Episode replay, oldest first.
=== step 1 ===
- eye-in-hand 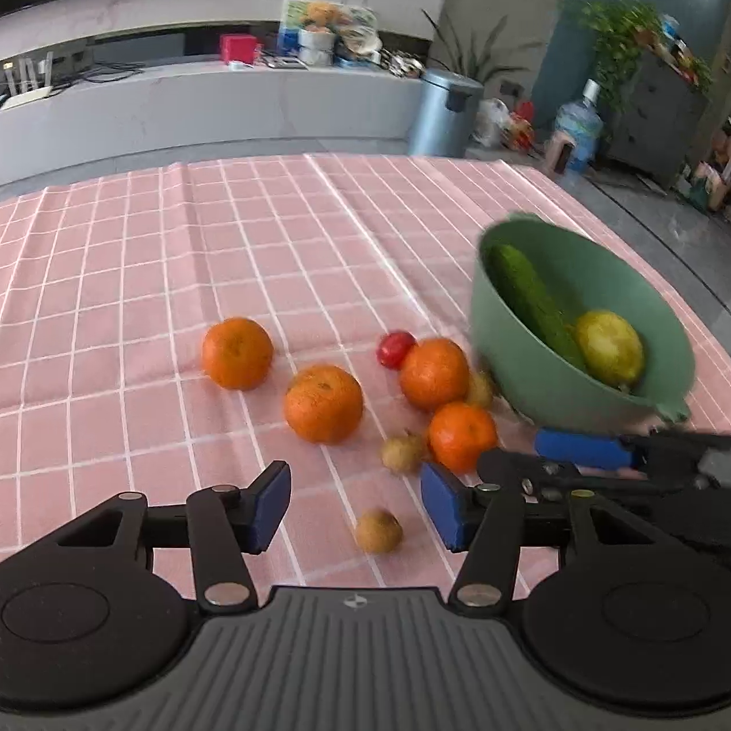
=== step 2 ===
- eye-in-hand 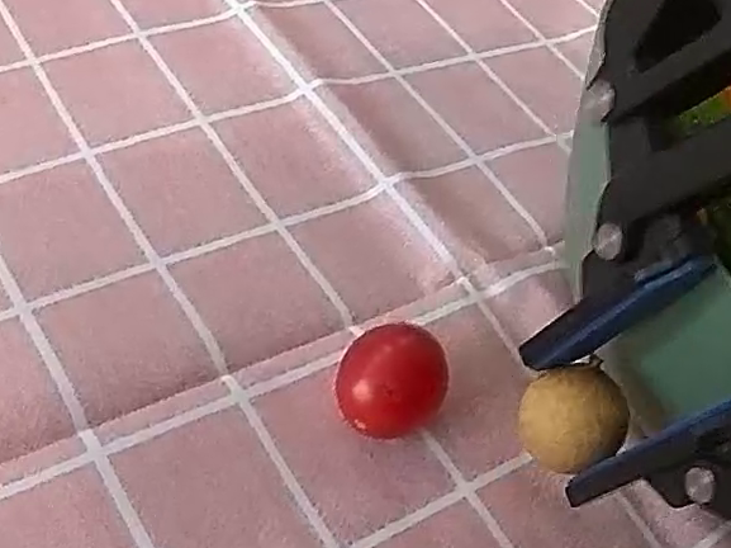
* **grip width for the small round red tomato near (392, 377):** 3 cm
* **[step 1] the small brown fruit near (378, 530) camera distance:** 20 cm
